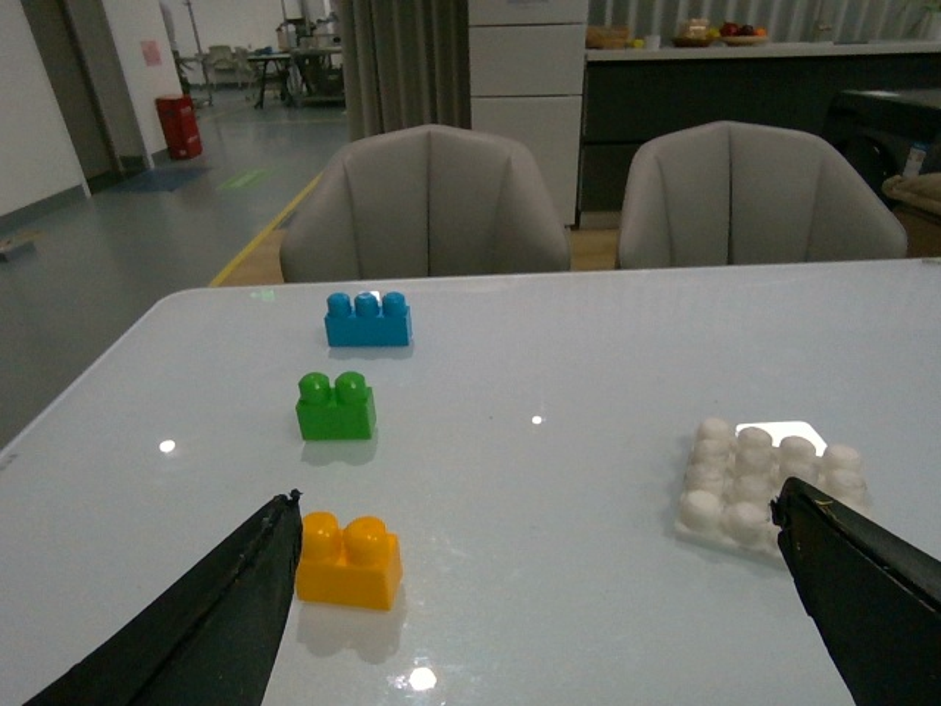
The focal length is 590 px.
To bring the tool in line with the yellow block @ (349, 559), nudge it left.
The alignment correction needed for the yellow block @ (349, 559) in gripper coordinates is 8.4 cm left and 22.0 cm down.
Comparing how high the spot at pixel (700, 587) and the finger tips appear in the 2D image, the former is lower.
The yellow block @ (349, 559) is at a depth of 36.6 cm.
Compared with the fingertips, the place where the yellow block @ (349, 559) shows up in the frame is lower.
